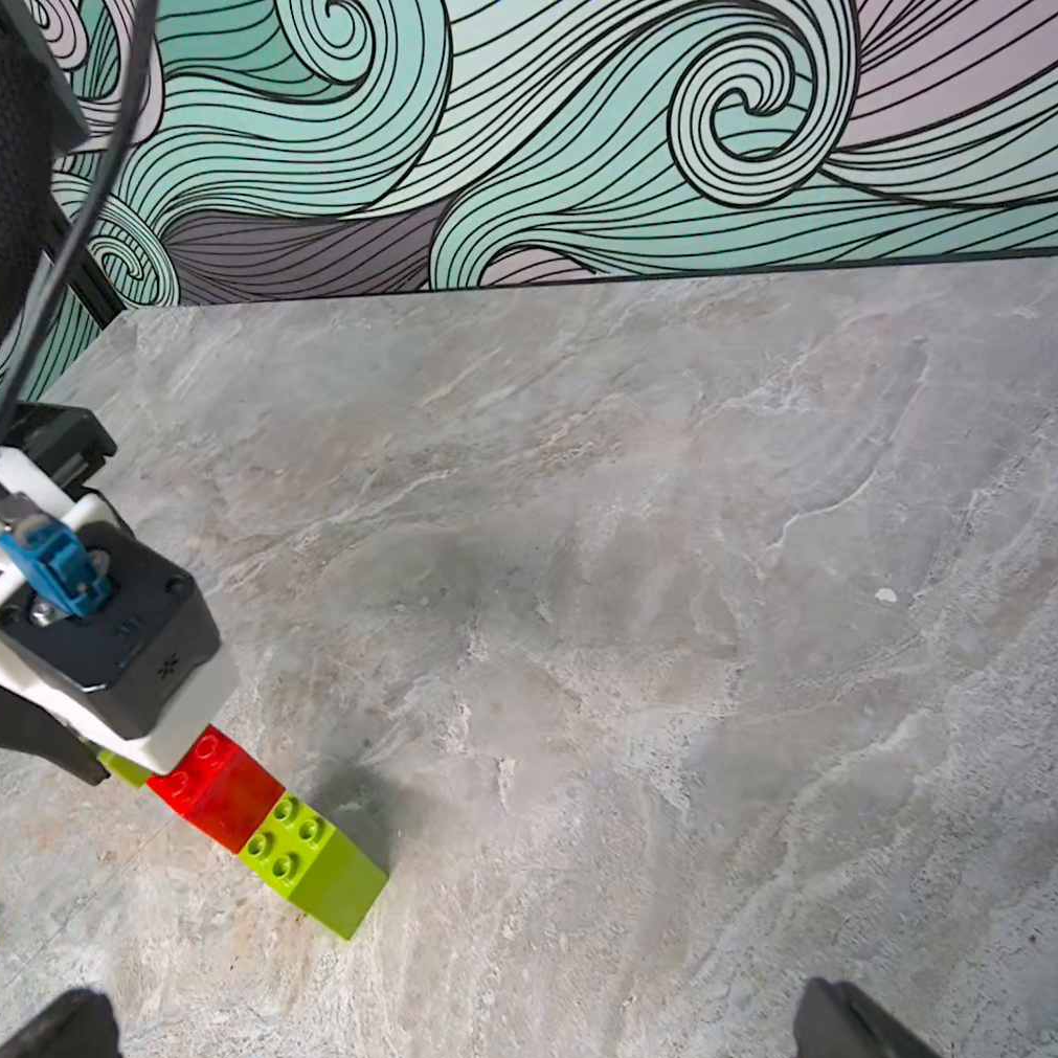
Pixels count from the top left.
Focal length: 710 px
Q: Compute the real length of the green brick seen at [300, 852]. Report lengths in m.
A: 0.061
